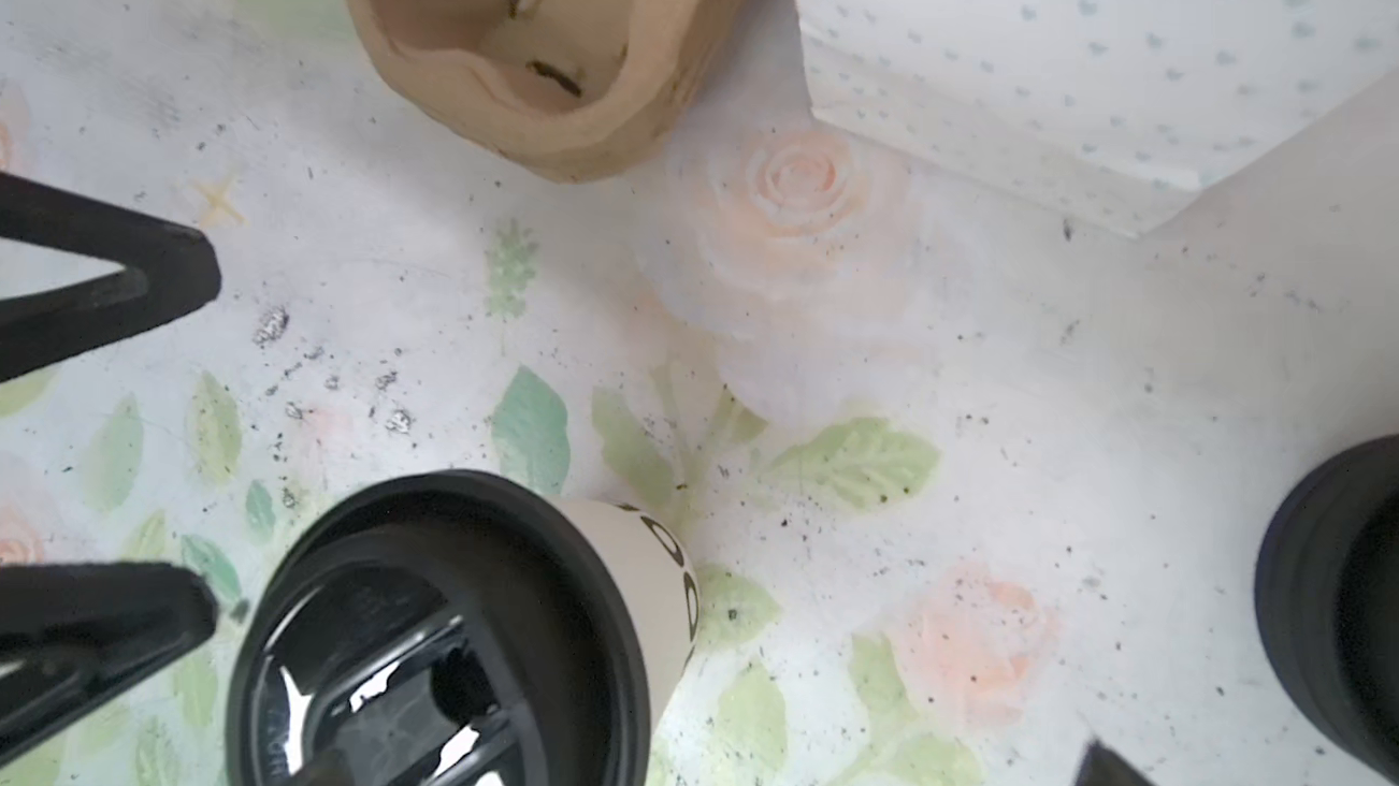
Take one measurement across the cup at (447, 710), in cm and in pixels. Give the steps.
True size ≈ 8.1 cm
Opposite edges: (244, 639), (644, 780)
Size in the image = √((644 − 244)² + (780 − 639)²) = 424 px
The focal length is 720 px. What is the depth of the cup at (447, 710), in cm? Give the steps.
Depth = focal length × true size ÷ size in the image = 720 × 8.1 ÷ 424 = 13.8 cm
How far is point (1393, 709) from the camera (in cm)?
17.0
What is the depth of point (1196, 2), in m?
0.120
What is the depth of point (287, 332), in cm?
29.1
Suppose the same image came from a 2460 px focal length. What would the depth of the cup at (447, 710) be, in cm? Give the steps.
Depth = focal length × true size ÷ size in the image = 2460 × 8.1 ÷ 424 = 47.0 cm
